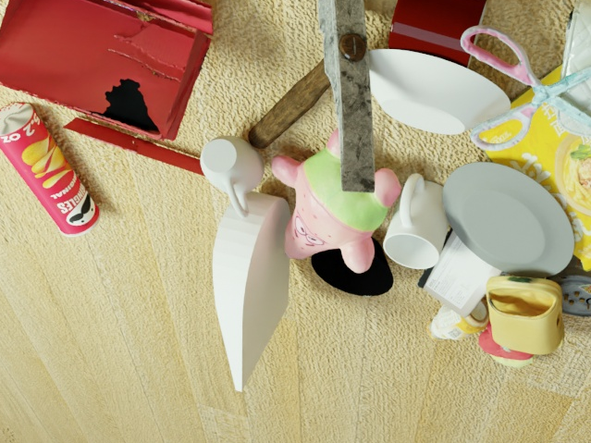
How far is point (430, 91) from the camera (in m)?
0.90
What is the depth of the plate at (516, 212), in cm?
102.8
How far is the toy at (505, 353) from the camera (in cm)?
132.2
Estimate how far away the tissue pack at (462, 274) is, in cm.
117.5
